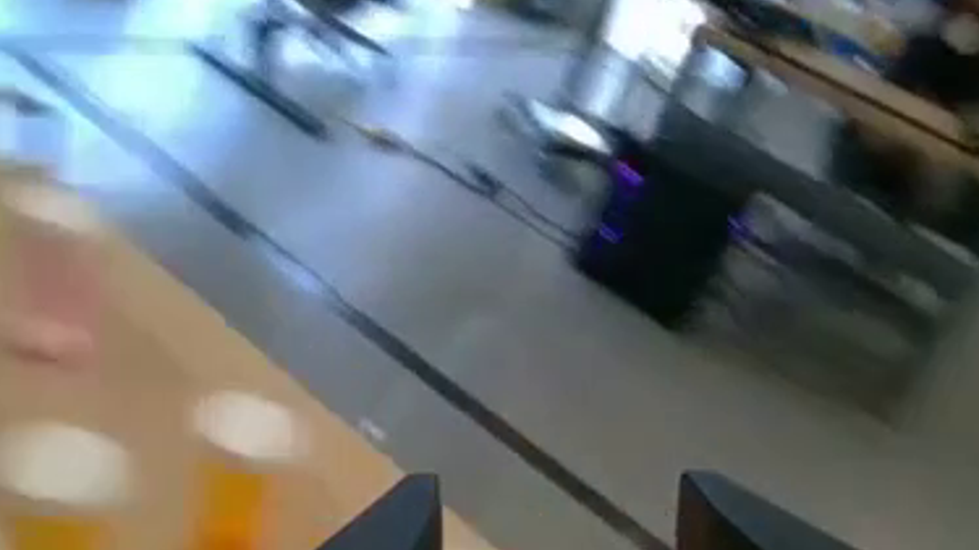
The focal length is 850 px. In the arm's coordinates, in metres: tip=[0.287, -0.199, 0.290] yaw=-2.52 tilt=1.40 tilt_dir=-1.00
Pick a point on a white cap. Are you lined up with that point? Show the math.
White cap: at (61, 464)
Where the gripper would land, going straight down: below the picture
Error right in the picture ~ -0.093 m
Error up in the picture ~ 0.076 m
Picture right, in the arm's axes = (cos(yaw), sin(yaw)) = (cos(-2.52), sin(-2.52)) = (-0.813, -0.582)
Picture up, in the arm's axes = (-sin(yaw), cos(yaw)) = (0.582, -0.813)
Move = error right * picture right + error up * picture up = -0.093 * (-0.813, -0.582) + 0.076 * (0.582, -0.813) = (0.120, -0.008) m
New position = tip + move = (0.287, -0.199) + (0.120, -0.008) = (0.407, -0.207) m
Distance to move = sqrt(0.120**2 + (-0.008)**2) = 0.120 m
Lined up (within 0.02 m)? 0.120 >= 0.02, so no
